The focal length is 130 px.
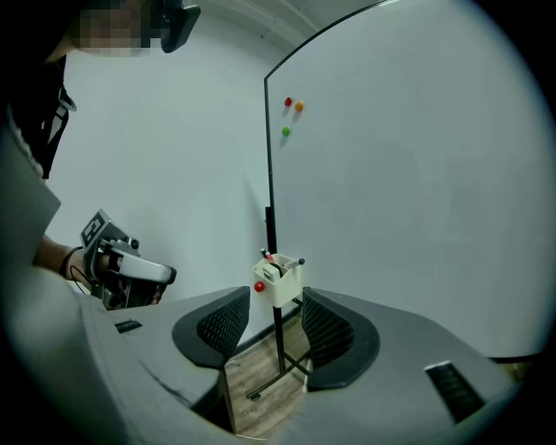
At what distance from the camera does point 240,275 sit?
85.4 cm

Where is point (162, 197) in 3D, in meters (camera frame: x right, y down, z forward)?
(-0.600, -0.125, 0.547)

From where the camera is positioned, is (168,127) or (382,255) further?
(168,127)

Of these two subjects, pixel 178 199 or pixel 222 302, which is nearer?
pixel 222 302

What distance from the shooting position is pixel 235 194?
0.823m

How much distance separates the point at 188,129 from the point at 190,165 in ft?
0.752

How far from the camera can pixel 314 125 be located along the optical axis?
0.281 m

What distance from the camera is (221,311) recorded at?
6.2 cm

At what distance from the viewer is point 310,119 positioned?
11.18 inches

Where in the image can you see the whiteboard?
(416, 174)

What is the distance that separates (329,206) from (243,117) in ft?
3.209

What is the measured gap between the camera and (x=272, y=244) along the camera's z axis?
460 millimetres

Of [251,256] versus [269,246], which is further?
[251,256]

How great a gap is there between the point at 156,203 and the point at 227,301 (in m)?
0.760

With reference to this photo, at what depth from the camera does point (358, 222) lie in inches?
9.39

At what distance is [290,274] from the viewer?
340 mm

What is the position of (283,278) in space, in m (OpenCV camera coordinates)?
(0.016, 0.148, 0.325)

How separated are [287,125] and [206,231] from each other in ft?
2.215
